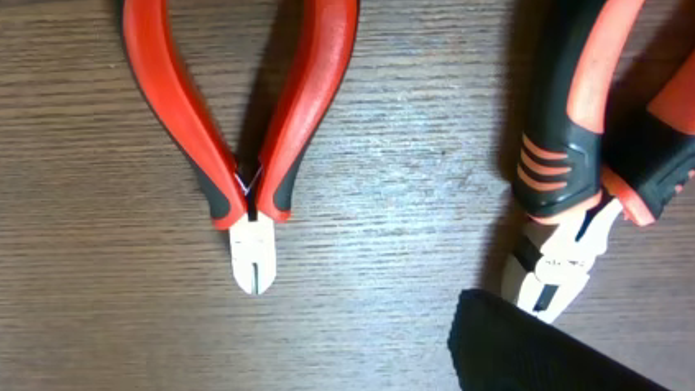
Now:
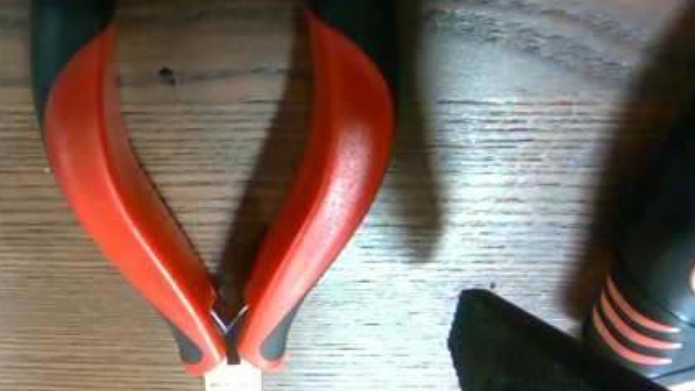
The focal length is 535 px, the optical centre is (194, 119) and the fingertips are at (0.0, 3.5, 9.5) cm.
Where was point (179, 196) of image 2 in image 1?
[209, 83]
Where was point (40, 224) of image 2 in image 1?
[104, 113]
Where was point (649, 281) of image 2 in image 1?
[548, 124]
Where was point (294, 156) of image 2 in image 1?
[291, 46]
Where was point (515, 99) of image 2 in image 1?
out of view
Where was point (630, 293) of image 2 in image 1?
[536, 136]
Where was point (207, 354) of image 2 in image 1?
[234, 205]
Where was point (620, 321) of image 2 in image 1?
[533, 162]
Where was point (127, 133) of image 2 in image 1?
[173, 32]
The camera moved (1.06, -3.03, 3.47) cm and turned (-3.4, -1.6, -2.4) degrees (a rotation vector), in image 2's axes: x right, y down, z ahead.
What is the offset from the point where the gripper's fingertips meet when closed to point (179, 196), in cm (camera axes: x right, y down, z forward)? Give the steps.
Match in image 1: (209, 83)
Lens distortion: small
With the camera's turn undone = (209, 83) rotated by (3.4, 1.6, 2.4) degrees = (226, 52)
Parallax in y = 52 - 196 = -144 px
Pixels from centre = 52 - 119 = -67 px
Depth = (focal length · move down - pixels from centre · move ahead) / parallax = (535 · (-3.03) - (-67) · 3.47) / (-144) = (-1621.05 - (-232.49)) / (-144) = -1388.56 / (-144) = 9.6 cm
Right of the camera = (x - centre x) · depth / focal length = (179 - 194) · 9.6 / 535 = -0.3 cm
Down from the camera = (y - centre y) · depth / focal length = (196 - 119) · 9.6 / 535 = 1.4 cm
From the fingertips = (right, down, depth) - fingertips = (-0.3, 1.4, 9.6) - (0.0, 3.5, 9.5) = (-0.3, -2.1, 0.1) cm
Between the fingers? no
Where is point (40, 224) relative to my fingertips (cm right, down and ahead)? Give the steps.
Match in image 1: (104, 113)
Lens distortion: small
With the camera's turn undone = (104, 113) rotated by (3.4, 1.6, 2.4) degrees = (120, 78)
Parallax in y = 78 - 224 = -146 px
Pixels from centre = 78 - 119 = -41 px
Depth = (focal length · move down - pixels from centre · move ahead) / parallax = (535 · (-3.03) - (-41) · 3.47) / (-146) = (-1621.05 - (-142.27)) / (-146) = -1478.78 / (-146) = 10.1 cm
Right of the camera = (x - centre x) · depth / focal length = (40 - 194) · 10.1 / 535 = -2.9 cm
Down from the camera = (y - centre y) · depth / focal length = (224 - 119) · 10.1 / 535 = 2.0 cm
From the fingertips = (right, down, depth) - fingertips = (-2.9, 2.0, 10.1) - (0.0, 3.5, 9.5) = (-2.9, -1.5, 0.6) cm
Between the fingers? maybe
